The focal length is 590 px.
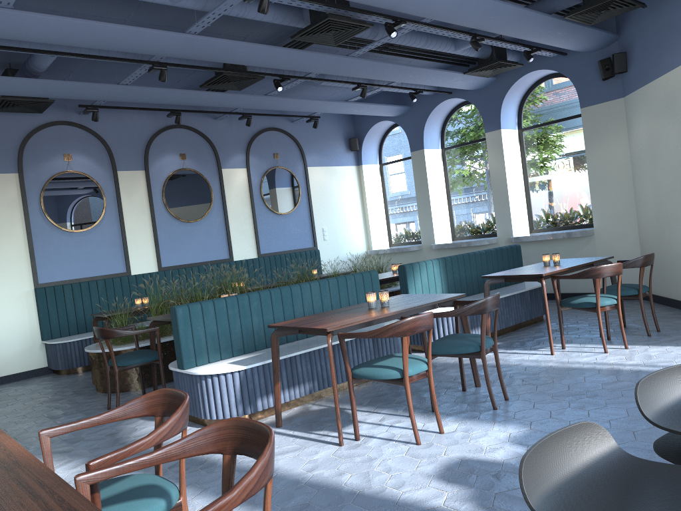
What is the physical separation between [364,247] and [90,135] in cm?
542

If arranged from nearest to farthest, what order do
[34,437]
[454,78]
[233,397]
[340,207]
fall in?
[233,397]
[34,437]
[454,78]
[340,207]

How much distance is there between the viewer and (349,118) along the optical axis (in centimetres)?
1161

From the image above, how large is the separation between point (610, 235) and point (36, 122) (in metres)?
7.94

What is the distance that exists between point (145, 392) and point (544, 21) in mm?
5834

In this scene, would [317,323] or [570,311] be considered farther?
[570,311]

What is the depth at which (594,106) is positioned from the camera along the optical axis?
804cm

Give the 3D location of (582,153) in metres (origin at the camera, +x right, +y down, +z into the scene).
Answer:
(3.59, -1.51, 8.75)

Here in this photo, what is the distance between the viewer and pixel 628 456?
1307 mm

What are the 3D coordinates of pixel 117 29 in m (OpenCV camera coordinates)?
(-2.02, -2.04, 5.34)

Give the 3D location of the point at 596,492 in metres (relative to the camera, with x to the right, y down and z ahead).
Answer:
(0.53, 0.49, 1.21)

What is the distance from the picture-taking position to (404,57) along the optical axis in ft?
28.0

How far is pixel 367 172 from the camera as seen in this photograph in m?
11.7

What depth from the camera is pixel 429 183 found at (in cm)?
1042

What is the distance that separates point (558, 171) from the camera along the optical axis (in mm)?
9062

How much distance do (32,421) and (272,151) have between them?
6.22 m

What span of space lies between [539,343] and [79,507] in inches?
208

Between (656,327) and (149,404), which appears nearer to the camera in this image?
(149,404)

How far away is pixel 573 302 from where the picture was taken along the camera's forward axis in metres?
5.47

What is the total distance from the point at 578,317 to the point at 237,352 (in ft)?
14.3

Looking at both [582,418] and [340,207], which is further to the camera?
[340,207]

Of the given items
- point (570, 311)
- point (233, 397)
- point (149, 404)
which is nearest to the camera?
point (149, 404)

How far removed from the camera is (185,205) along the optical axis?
364 inches
